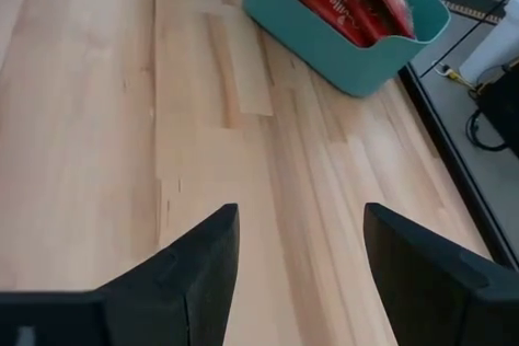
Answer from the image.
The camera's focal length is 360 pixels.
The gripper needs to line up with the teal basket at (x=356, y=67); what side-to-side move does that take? Right by 96 millimeters
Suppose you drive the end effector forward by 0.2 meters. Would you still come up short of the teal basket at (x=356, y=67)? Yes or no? Yes
